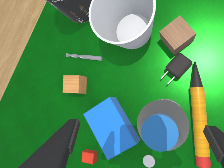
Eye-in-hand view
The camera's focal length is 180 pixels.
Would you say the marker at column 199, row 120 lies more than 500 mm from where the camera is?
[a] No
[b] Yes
a
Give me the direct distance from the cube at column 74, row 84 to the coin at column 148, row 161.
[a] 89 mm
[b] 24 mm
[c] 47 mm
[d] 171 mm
d
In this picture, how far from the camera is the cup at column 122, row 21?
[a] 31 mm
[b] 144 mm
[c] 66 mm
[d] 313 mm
d
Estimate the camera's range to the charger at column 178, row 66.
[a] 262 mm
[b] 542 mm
a
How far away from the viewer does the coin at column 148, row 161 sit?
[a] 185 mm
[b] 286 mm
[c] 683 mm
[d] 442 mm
b
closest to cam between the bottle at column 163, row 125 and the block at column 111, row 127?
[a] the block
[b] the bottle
b
